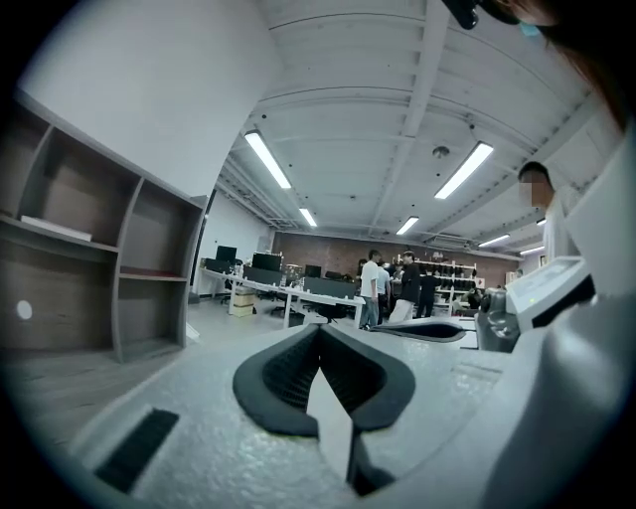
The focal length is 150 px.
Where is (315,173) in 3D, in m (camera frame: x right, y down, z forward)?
(-0.071, -1.485, 2.669)

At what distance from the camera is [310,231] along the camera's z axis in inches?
200.28

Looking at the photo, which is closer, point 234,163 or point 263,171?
point 234,163

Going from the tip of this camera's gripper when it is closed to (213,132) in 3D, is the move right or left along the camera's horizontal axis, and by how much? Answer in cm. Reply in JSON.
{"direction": "left", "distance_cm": 52.9}

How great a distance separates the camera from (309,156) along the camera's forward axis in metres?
2.234

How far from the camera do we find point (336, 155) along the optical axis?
2132mm

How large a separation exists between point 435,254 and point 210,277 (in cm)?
690.0

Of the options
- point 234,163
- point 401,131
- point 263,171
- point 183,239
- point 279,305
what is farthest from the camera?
point 279,305

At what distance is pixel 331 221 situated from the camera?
4622 mm

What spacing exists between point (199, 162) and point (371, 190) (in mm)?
3033

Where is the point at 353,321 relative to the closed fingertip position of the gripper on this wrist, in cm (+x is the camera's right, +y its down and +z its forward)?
(86.2, 175.0, 346.7)

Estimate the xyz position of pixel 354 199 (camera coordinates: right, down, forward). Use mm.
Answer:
(827, -1230, 3389)

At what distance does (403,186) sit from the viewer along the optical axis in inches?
100.50

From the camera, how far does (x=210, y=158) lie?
1.854 ft

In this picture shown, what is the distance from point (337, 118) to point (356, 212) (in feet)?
9.001

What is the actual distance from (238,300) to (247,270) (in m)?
0.676

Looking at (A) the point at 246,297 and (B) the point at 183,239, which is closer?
(B) the point at 183,239

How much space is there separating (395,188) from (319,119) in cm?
194.8

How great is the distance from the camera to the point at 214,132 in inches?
20.95

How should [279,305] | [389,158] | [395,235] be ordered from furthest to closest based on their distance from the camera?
[395,235] → [279,305] → [389,158]

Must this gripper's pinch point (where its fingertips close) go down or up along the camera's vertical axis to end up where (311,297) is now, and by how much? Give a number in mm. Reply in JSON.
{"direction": "down", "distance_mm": 690}

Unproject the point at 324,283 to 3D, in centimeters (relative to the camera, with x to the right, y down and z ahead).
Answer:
(8.3, 52.0, 234.8)

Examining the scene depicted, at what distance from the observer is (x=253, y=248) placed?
16.096ft

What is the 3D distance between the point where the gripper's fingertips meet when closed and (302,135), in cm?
213.5

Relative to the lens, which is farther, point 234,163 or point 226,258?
point 226,258

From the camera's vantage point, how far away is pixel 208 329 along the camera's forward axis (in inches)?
72.94

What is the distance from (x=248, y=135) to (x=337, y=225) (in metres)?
3.654
